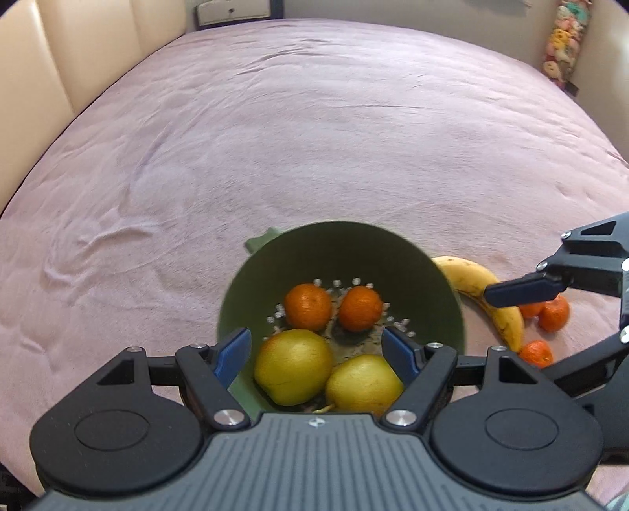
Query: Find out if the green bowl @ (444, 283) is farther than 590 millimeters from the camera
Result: No.
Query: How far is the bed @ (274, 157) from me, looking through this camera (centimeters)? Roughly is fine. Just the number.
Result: 44
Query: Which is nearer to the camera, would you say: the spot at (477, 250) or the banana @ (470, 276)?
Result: banana @ (470, 276)
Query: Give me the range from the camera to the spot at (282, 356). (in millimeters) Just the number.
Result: 226
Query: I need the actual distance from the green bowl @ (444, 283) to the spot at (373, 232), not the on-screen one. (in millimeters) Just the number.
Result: 79
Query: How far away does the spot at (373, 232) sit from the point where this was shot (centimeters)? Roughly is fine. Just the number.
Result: 26
